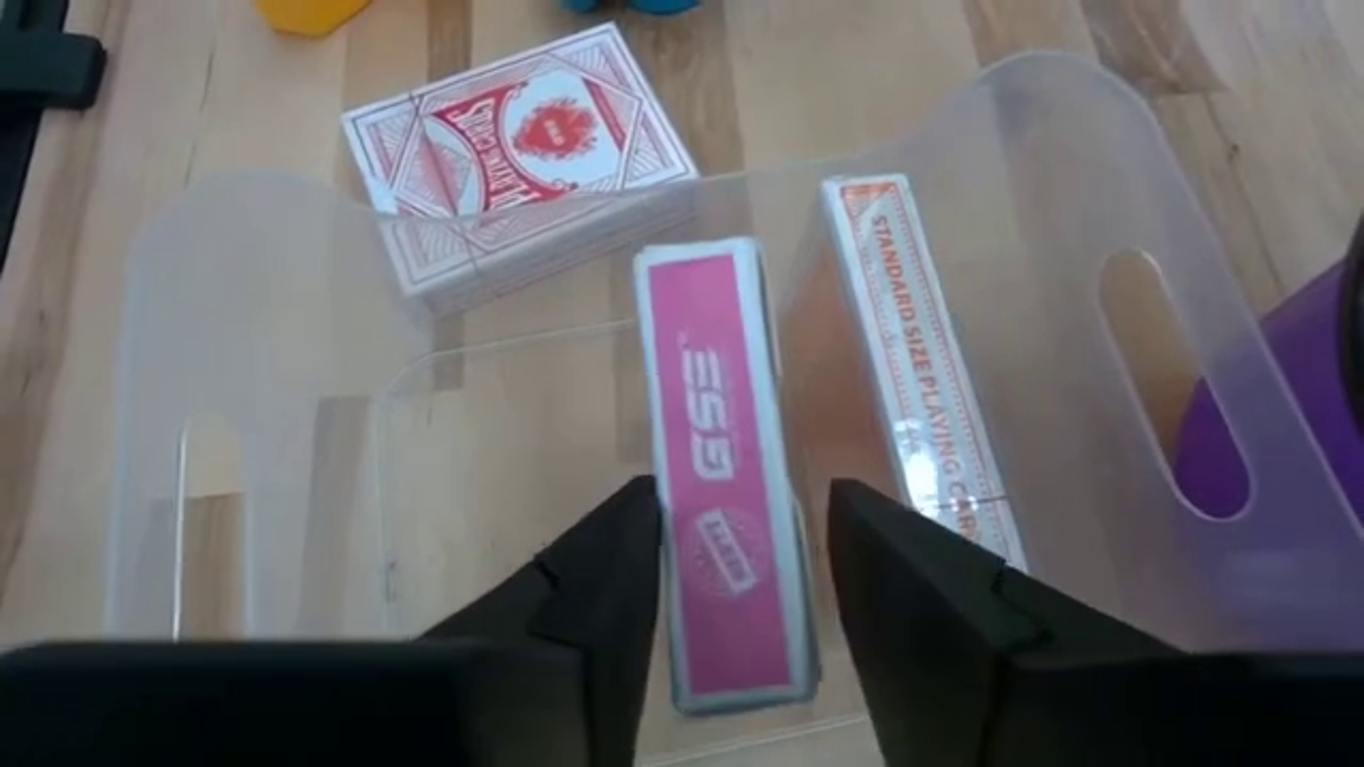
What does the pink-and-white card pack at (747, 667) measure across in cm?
2

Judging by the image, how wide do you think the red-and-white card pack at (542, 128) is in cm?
8

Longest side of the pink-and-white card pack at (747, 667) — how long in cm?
7

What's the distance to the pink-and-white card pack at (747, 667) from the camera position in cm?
9

